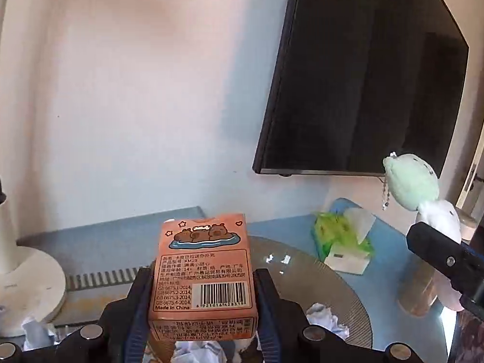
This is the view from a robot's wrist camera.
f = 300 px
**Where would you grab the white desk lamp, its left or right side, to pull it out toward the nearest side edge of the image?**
left

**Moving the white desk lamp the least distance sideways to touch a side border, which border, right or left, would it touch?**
left

